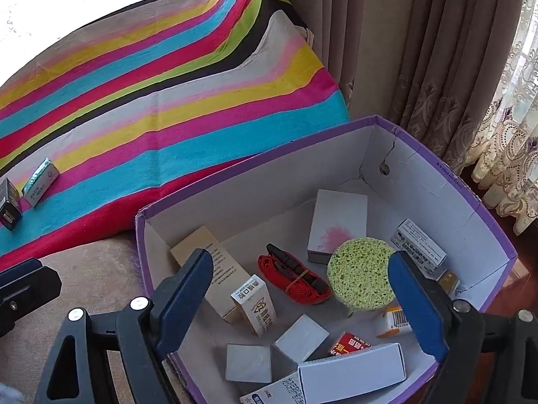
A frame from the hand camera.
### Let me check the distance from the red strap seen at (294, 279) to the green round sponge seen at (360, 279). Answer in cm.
6.4 cm.

